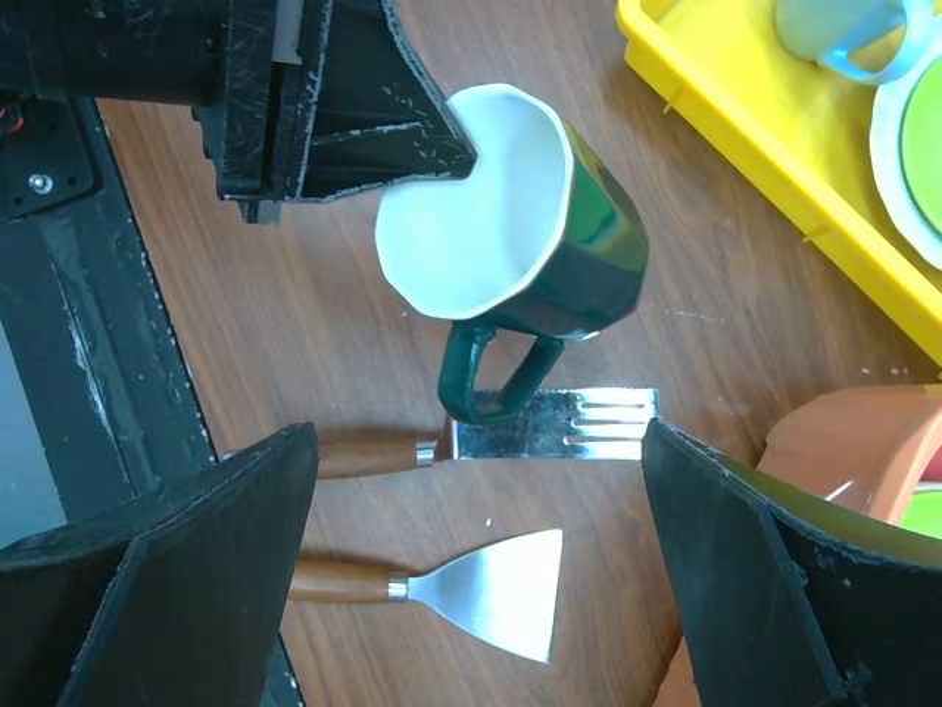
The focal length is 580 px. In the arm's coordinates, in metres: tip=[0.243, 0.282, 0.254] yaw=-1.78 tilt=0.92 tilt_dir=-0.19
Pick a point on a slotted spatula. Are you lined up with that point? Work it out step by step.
Slotted spatula: pixel (583, 423)
Going straight down, the gripper lands at: (483, 419)
Gap right in the image ≈ 0.062 m
Gap up in the image ≈ -0.011 m
Image right, in the arm's axes = (cos(yaw), sin(yaw)) = (cos(-1.78), sin(-1.78)) = (-0.208, -0.978)
Image up, in the arm's axes = (-sin(yaw), cos(yaw)) = (0.978, -0.208)
Move = gap right · image right + gap up · image up = 0.062 · (-0.208, -0.978) + (-0.011) · (0.978, -0.208) = (-0.024, -0.058) m
New position = tip + move = (0.243, 0.282) + (-0.024, -0.058) = (0.219, 0.224) m
Length of the move = √((-0.024)² + (-0.058)²) = 0.063 m
Lined up (within 0.02 m)? 0.063 ≥ 0.02, so no
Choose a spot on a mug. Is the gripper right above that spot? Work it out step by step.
Mug: pixel (545, 283)
Going straight down, the gripper lands at: (483, 419)
Gap right in the image ≈ 0.020 m
Gap up in the image ≈ 0.045 m
Image right, in the arm's axes = (cos(yaw), sin(yaw)) = (cos(-1.78), sin(-1.78)) = (-0.208, -0.978)
Image up, in the arm's axes = (-sin(yaw), cos(yaw)) = (0.978, -0.208)
Move = gap right · image right + gap up · image up = 0.020 · (-0.208, -0.978) + 0.045 · (0.978, -0.208) = (0.040, -0.029) m
New position = tip + move = (0.243, 0.282) + (0.040, -0.029) = (0.283, 0.253) m
Length of the move = √(0.040² + (-0.029)²) = 0.049 m
Lined up (within 0.02 m)? 0.049 ≥ 0.02, so no
